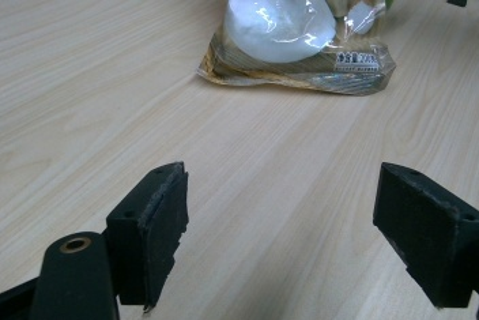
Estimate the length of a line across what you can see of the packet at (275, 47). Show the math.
Physical span: about 13.7 cm
Endpoints: (208, 47), (387, 47)
Span in the image = 387 - 208 = 179 px
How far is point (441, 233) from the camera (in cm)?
7.1
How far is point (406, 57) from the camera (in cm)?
26.7
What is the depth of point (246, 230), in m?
0.154
